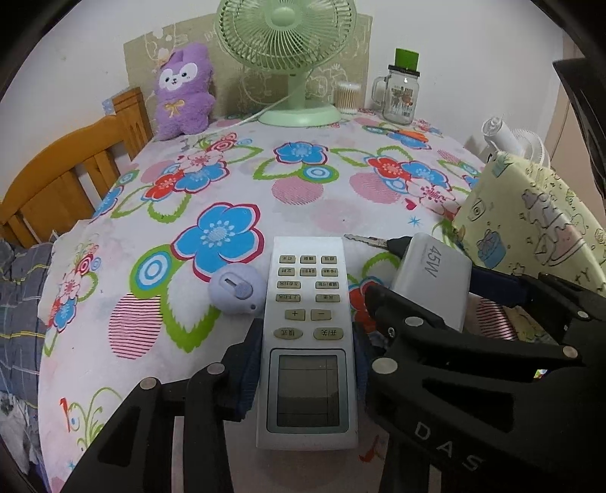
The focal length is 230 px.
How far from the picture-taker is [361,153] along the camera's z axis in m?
0.300

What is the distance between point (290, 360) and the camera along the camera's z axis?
0.099 meters

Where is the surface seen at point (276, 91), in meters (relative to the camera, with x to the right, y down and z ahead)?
(-0.069, -0.414, 0.442)

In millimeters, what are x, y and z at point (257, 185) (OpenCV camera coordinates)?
(-53, -87, 242)

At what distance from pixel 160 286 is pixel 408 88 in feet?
1.820

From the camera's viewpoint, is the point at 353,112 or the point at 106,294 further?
the point at 353,112

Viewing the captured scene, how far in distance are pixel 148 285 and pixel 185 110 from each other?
0.381 metres

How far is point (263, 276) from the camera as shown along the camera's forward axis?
0.547 feet

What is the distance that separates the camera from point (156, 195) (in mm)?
240

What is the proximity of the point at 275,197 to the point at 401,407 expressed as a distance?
0.704ft

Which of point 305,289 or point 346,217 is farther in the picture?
point 346,217

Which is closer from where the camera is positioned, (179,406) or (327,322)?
(179,406)

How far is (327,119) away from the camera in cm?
38.3

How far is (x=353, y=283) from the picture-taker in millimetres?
164

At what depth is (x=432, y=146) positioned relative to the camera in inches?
13.94

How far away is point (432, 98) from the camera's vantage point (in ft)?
1.604

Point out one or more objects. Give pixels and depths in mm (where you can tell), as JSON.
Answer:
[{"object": "cotton-swab tub", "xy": [349, 96], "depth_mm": 419}, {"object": "glass jar", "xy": [401, 90]}, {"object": "charger", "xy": [432, 280], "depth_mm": 113}, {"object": "wooden chair", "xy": [68, 178]}, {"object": "purple plush", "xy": [183, 90], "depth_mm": 313}, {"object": "white remote control", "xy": [306, 334], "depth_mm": 107}]

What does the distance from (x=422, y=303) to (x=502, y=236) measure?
110 mm
